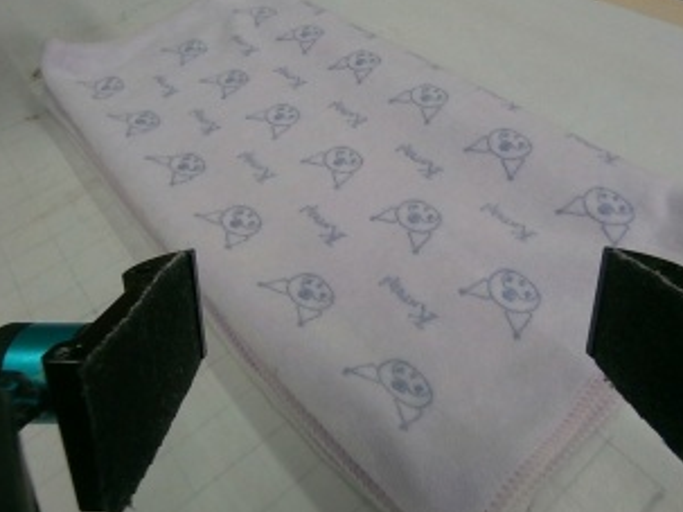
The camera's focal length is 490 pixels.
What's the as-the-crow-flies distance from the spot at pixel (x=602, y=323) to the spot at pixel (x=528, y=210) (centimetres)?
12.4

Estimate how far from the lens the spot at pixel (x=43, y=168) is. (Unit: centimetres)
28.1

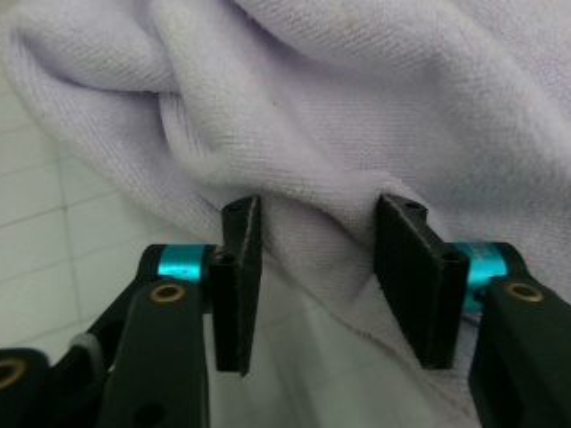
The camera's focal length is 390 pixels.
What's the as-the-crow-flies distance from the spot at pixel (x=430, y=243) to the spot at pixel (x=59, y=291) (centimetres)?
10.2

Estimate how far from the lens the spot at pixel (x=59, y=291) is. (Unit: centimetres)
11.1

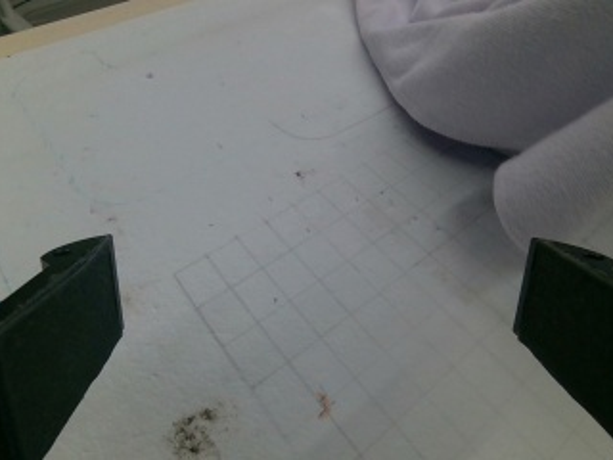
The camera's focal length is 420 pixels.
What's the as-the-crow-flies distance from the spot at pixel (x=428, y=167) to the spot at pixel (x=301, y=115) (centimetres)?
9.4

Estimate how far from the lens the spot at pixel (x=428, y=167) is. (Unit: centimetres)
27.4

